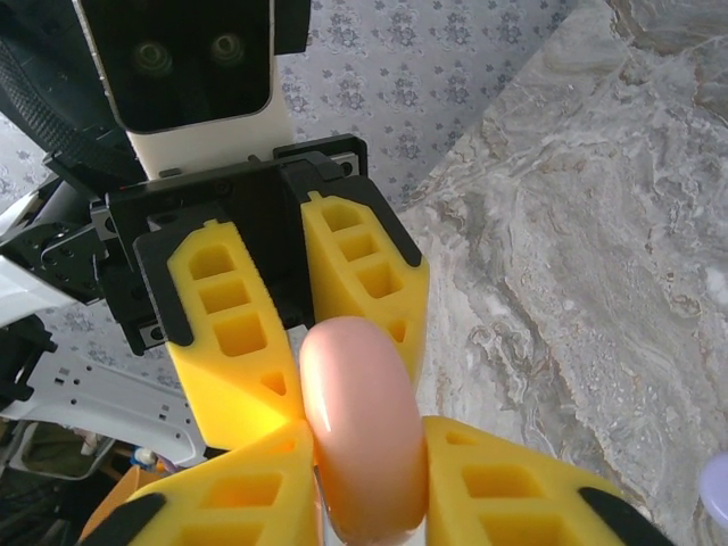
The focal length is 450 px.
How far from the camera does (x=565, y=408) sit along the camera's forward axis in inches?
14.57

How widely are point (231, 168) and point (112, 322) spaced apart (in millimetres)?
756

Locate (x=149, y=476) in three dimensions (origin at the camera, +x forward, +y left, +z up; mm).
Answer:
(859, 421, -395)

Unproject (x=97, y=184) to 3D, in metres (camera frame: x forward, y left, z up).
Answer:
(0.209, 0.127, 0.042)

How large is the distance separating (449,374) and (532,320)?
107 mm

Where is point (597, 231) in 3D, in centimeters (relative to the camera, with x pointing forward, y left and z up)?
(42.8, -22.5, 4.1)

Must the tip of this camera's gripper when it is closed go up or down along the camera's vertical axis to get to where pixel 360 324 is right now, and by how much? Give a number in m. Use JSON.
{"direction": "up", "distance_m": 0.025}

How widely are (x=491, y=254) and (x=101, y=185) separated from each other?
1.361 ft

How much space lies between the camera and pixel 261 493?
64 millimetres

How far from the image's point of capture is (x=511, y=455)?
2.85 inches

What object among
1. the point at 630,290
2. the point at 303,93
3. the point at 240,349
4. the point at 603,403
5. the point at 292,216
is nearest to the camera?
the point at 240,349

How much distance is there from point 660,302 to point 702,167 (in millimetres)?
129

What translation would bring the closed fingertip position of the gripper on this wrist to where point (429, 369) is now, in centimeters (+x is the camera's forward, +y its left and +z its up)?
(41.4, -7.2, -7.4)

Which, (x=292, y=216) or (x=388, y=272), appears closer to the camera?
(x=388, y=272)

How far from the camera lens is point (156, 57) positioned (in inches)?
4.12

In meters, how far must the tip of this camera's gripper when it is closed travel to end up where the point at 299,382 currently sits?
0.020

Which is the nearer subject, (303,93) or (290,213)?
(290,213)

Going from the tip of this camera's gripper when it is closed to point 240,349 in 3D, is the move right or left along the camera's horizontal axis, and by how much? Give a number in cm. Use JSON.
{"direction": "left", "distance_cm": 3.1}

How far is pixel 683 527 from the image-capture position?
0.280 m

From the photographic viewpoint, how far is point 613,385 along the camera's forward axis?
351mm

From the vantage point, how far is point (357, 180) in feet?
0.459

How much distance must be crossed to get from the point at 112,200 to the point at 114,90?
0.033 meters

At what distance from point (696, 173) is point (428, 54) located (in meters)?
0.422

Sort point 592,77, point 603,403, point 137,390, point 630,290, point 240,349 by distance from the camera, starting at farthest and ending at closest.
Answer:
point 592,77, point 137,390, point 630,290, point 603,403, point 240,349

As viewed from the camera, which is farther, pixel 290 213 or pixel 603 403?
pixel 603 403

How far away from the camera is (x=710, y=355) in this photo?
1.025ft

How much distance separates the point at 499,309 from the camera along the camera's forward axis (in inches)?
18.58
